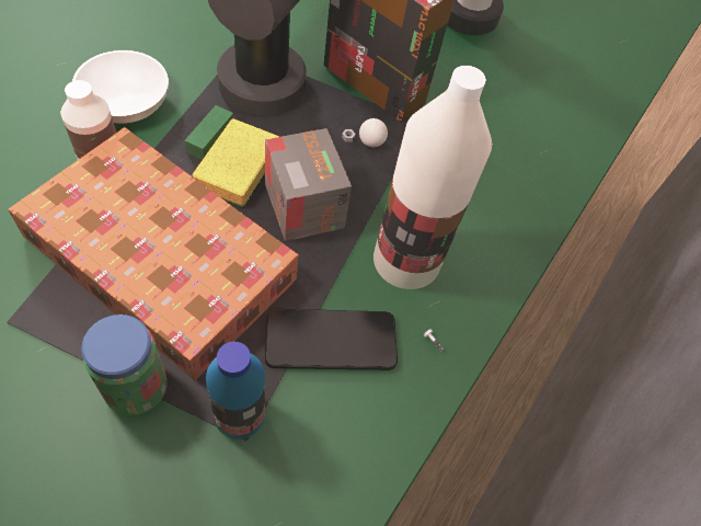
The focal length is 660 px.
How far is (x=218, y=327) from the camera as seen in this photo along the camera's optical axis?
0.713 m

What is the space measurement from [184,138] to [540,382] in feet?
3.661

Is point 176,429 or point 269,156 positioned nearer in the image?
point 176,429

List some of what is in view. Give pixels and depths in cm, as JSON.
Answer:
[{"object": "bottle", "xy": [237, 391], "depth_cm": 61.1}, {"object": "phone", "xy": [331, 340], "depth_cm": 77.4}, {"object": "box", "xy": [307, 183], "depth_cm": 78.9}]

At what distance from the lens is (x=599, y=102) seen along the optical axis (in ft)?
3.459

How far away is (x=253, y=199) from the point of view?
2.881ft

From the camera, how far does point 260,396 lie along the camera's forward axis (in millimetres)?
640

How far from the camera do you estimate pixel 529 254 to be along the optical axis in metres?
0.883

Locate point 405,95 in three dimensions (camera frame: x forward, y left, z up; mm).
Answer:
(937, -78, 237)

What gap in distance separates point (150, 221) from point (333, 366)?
0.892 feet

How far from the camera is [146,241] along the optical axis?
760 mm

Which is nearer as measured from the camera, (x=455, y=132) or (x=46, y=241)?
(x=455, y=132)

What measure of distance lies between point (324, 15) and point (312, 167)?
411mm

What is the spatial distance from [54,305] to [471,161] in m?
0.501

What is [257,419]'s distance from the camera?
686 millimetres

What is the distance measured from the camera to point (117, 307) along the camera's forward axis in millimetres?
739

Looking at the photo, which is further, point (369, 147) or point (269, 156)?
point (369, 147)

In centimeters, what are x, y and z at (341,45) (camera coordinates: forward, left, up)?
(96.8, 1.4, 31.8)
